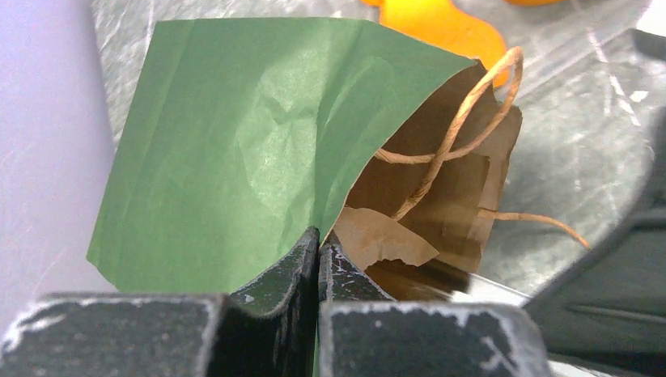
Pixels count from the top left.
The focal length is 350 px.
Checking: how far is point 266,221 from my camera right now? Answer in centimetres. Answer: approx. 17.6 cm
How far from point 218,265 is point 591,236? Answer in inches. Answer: approx. 10.1 in
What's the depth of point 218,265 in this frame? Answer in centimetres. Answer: approx. 19.3 cm
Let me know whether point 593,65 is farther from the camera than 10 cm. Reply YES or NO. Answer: YES
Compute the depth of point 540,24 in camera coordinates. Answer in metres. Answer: approx. 0.275 m
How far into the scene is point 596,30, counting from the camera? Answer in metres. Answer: approx. 0.261 m
